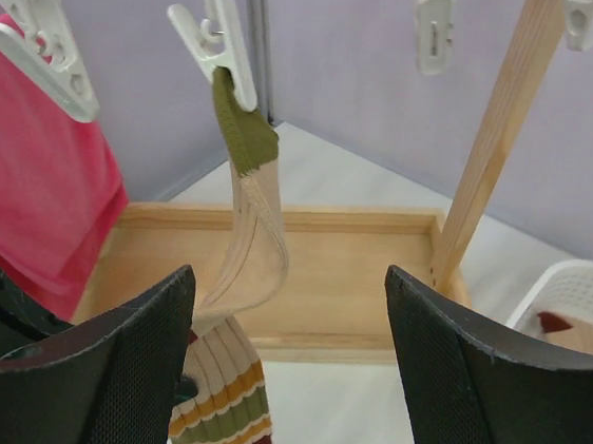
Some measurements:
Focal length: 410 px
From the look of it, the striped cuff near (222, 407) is 253 millimeters from the camera.
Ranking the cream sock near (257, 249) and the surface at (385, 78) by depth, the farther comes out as the surface at (385, 78).
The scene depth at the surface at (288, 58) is 813 millimeters.
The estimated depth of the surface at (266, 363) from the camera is 534 millimeters.
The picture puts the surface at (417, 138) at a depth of 734 millimeters.
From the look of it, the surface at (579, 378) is 48 millimeters from the camera.
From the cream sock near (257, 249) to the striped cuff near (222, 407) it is 116 millimeters.
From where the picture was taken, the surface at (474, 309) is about 584 millimeters away.
